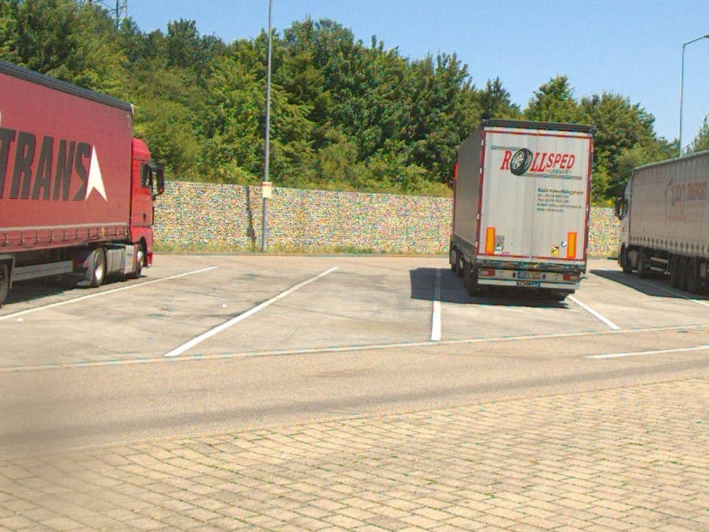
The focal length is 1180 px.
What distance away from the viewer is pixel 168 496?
21.3ft

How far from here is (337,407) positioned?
10.6 meters

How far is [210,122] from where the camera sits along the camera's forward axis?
52.4 meters

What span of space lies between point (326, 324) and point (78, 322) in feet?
13.6

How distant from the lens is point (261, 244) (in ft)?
161

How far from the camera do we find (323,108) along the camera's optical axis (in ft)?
183

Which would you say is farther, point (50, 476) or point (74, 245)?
point (74, 245)

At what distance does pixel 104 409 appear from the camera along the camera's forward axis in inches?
418

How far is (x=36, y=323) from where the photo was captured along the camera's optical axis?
62.6 ft

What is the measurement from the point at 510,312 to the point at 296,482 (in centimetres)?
1825

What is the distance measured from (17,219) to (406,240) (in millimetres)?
34028

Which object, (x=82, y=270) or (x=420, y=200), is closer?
(x=82, y=270)

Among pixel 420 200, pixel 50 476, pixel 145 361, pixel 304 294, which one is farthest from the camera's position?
pixel 420 200

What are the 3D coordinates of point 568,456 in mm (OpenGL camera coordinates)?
(1429, -1221, -7814)

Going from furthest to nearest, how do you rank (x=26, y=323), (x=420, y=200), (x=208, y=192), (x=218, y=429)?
(x=420, y=200)
(x=208, y=192)
(x=26, y=323)
(x=218, y=429)

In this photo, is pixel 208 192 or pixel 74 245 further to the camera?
pixel 208 192

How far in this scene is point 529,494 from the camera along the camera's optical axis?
6684 millimetres

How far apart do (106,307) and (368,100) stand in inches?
1441

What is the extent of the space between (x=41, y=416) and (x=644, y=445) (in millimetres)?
5012

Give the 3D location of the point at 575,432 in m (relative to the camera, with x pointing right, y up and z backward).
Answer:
(1.64, -1.19, -8.68)

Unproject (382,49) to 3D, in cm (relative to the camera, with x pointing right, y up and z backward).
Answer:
(145, 1079, -6154)

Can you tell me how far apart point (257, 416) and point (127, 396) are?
1.99 meters

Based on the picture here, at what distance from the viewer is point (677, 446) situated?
8220 millimetres
